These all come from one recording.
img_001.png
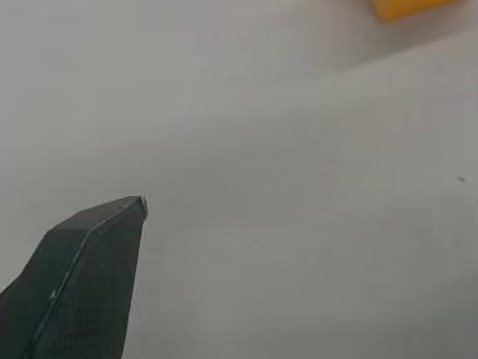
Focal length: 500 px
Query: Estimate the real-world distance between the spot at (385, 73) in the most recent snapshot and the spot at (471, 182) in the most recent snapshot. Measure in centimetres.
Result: 4.1 centimetres
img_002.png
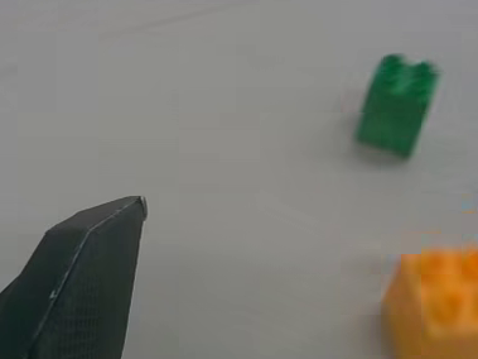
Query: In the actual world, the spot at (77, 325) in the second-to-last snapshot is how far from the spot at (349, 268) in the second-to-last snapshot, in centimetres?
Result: 6.3 centimetres
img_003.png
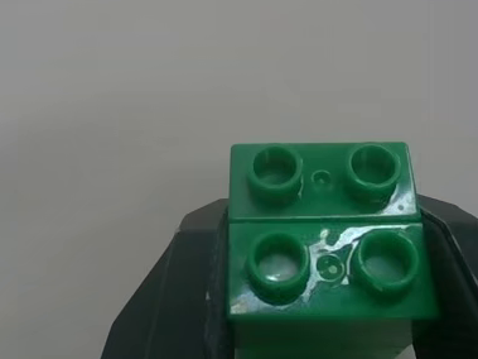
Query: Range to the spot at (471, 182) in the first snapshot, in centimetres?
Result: 11.2 centimetres
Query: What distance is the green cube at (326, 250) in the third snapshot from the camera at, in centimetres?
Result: 7.9 centimetres
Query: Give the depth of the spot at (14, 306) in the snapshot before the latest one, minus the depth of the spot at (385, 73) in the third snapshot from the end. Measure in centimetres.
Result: -7.3 centimetres
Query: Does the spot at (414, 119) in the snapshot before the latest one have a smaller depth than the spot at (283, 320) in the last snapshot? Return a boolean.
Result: false
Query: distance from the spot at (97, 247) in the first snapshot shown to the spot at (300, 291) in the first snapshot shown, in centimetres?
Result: 5.0 centimetres
